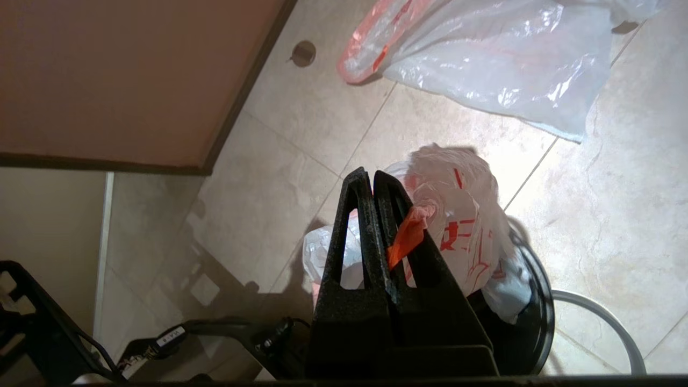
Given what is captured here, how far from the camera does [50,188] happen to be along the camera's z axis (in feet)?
2.894

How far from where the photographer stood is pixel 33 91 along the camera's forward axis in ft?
1.627

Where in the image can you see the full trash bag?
(472, 215)

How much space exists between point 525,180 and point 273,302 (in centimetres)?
60.1

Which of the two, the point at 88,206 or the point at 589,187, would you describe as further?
the point at 88,206

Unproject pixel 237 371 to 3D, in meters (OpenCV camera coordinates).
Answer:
(-0.168, 0.277, 0.538)

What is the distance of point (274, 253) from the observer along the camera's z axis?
2.665ft

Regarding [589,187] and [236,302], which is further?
[236,302]

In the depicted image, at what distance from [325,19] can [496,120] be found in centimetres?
42.0

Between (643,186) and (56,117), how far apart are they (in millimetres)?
946

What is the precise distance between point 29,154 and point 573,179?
0.894m

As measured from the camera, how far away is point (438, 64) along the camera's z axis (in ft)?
2.125

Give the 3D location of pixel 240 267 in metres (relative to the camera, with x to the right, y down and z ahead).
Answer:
(-0.257, 0.181, 0.848)

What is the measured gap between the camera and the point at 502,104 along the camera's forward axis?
1.998ft

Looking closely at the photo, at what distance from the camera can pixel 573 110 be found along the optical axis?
0.560m

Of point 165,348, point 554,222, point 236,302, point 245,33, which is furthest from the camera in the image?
point 236,302

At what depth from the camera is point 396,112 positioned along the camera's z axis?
0.698m

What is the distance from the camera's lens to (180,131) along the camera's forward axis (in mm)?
732
